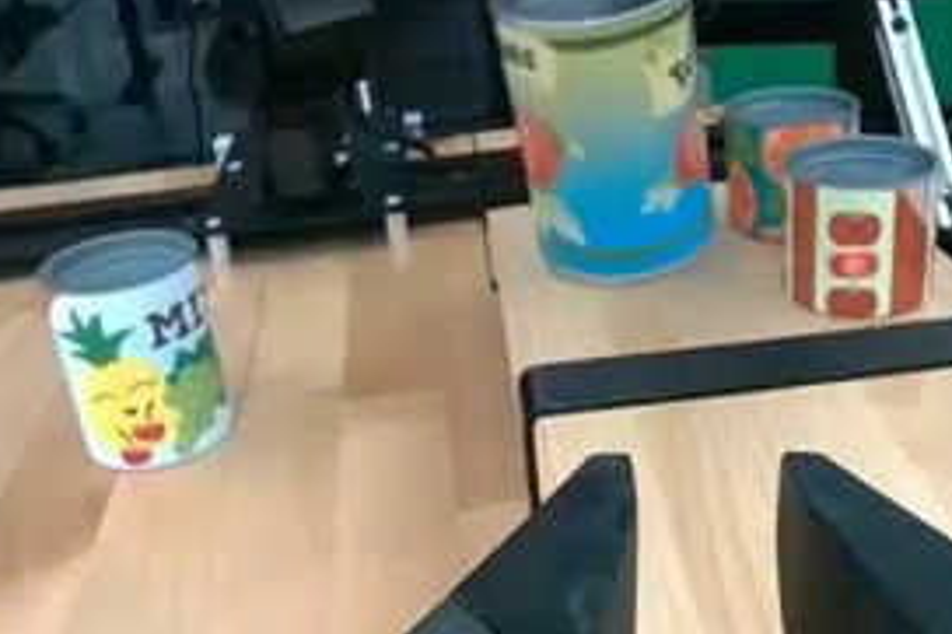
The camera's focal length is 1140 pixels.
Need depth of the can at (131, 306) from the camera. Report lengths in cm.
Somewhere near 45.2 centimetres.
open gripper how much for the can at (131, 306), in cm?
Somewhere near 5.9 centimetres.
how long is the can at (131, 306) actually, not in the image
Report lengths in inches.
I'd guess 3.9 inches.
